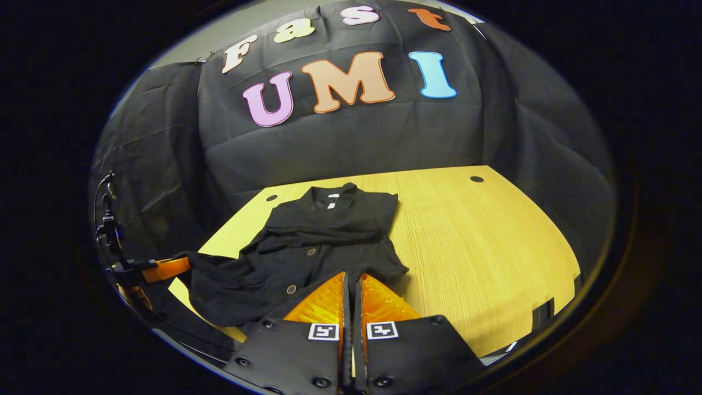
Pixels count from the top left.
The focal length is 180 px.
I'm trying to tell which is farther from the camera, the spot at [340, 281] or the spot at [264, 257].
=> The spot at [264, 257]
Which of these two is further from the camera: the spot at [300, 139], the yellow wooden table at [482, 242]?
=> The spot at [300, 139]
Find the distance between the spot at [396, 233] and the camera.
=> 0.420 m
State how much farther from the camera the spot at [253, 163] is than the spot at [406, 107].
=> 0.249 m
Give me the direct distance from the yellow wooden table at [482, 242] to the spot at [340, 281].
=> 0.362 m
